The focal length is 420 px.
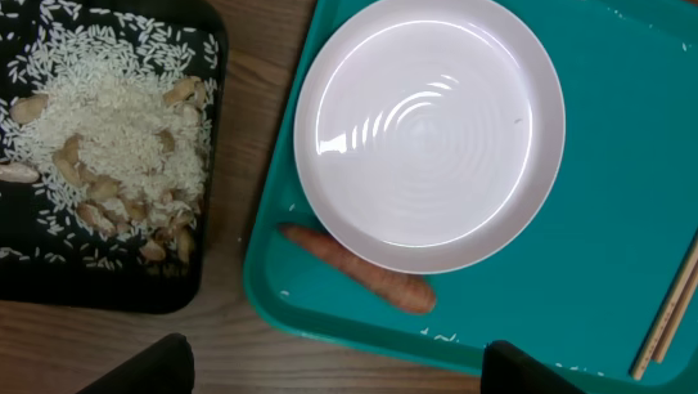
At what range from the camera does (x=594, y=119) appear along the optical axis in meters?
0.316

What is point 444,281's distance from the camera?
0.318 m

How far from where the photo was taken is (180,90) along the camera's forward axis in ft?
0.864

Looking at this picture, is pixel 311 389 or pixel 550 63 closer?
pixel 550 63

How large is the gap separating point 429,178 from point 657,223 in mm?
200

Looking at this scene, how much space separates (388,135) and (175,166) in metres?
0.142

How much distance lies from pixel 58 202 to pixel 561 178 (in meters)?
0.354

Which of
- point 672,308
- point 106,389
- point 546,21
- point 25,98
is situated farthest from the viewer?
point 672,308

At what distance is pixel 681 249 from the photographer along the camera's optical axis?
34.8 cm

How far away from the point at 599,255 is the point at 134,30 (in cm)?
37.5

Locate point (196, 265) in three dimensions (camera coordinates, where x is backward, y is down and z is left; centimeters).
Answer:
(-27.9, 4.7, 10.4)

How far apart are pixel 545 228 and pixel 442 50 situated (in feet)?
0.515

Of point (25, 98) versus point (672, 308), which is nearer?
point (25, 98)

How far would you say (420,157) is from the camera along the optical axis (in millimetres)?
296

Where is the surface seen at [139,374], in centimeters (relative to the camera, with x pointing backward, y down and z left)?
(-7.3, 3.2, 3.8)

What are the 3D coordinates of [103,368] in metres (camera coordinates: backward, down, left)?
(-0.290, 0.124, 0.177)

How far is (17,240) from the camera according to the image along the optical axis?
0.867ft

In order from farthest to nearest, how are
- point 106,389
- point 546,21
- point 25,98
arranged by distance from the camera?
point 546,21
point 25,98
point 106,389

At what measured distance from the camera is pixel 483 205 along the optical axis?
30.9 cm

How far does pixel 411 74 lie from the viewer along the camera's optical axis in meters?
0.284

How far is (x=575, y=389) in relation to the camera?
68 millimetres

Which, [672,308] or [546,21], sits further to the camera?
[672,308]

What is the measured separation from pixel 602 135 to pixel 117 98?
34.1cm
